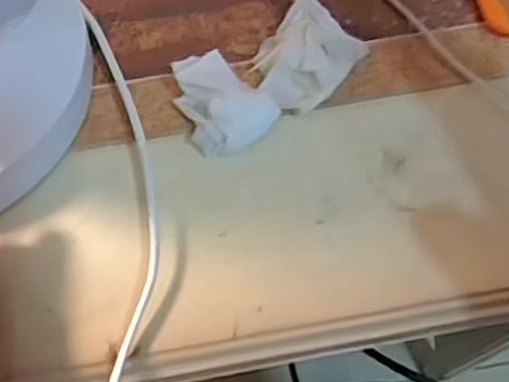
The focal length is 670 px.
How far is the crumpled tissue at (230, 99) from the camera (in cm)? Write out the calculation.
Opposite edges: (191, 56), (237, 153)
Actual span ≈ 6.2 cm
Apparent span = sqrt((237 - 191)^2 + (153 - 56)^2) = 107 px
Depth = focal length * actual span / apparent span = 670 * 6.2 / 107 = 38.8 cm
